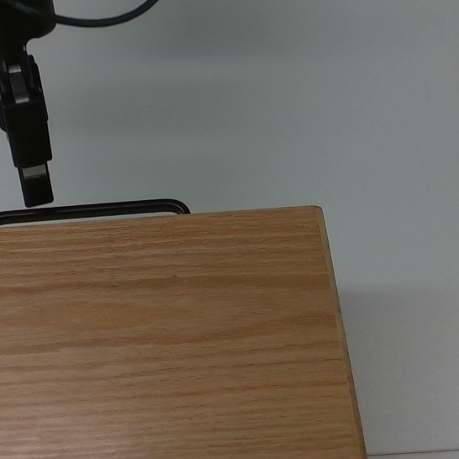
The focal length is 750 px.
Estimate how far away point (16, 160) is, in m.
0.52
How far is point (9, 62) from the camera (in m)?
0.51
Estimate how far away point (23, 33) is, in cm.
50.4
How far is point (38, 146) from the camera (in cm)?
52.6
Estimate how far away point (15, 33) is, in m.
0.50
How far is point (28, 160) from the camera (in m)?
0.53
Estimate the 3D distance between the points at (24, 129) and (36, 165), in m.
0.05
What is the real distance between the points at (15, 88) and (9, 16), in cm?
4.8
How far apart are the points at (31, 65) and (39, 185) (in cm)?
8.8
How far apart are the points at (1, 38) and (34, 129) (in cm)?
6.4
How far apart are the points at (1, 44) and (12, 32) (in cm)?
1.1
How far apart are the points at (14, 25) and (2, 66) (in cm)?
2.9
